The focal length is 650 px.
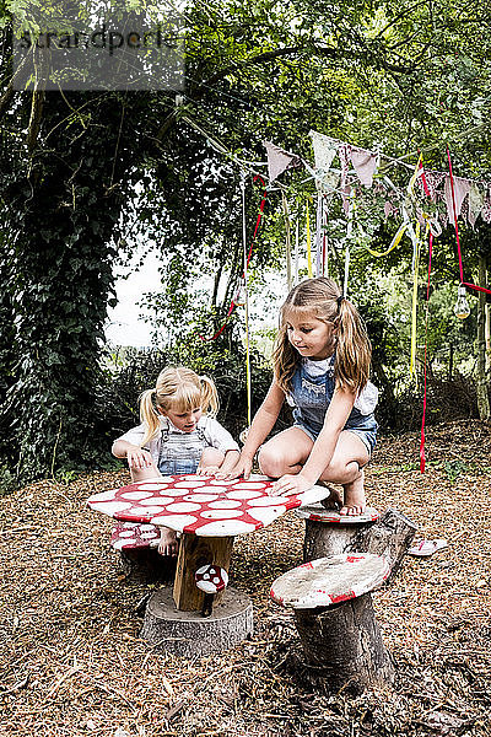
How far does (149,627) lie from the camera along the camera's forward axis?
7.68ft

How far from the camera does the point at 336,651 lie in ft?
6.44

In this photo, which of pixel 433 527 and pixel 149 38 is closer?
pixel 433 527

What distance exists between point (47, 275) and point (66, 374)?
2.62ft

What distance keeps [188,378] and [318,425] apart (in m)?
0.63

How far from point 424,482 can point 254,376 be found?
207 cm

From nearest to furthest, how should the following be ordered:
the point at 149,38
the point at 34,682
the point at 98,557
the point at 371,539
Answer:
1. the point at 34,682
2. the point at 371,539
3. the point at 98,557
4. the point at 149,38

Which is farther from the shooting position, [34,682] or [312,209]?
[312,209]

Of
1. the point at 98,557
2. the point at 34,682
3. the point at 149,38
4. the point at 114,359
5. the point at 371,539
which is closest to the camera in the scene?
the point at 34,682

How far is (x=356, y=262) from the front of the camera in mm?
7605

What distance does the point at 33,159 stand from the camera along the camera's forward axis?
4945 mm

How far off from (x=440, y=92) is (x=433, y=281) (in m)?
3.95

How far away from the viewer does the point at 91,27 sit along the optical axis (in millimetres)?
4781

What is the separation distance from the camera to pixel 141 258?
20.0 feet

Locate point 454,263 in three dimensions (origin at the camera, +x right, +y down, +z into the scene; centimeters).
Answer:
(240, -120, 747)

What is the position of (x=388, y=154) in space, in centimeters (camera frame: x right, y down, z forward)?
(107, -161, 490)

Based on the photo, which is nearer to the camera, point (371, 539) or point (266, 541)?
point (371, 539)

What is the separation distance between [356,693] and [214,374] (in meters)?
4.43

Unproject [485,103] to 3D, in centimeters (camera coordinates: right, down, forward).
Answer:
(150, -166, 409)

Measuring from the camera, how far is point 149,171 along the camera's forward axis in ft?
18.0

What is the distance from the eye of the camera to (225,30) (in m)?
5.05

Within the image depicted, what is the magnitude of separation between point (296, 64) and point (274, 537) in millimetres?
3878

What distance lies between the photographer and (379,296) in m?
7.66
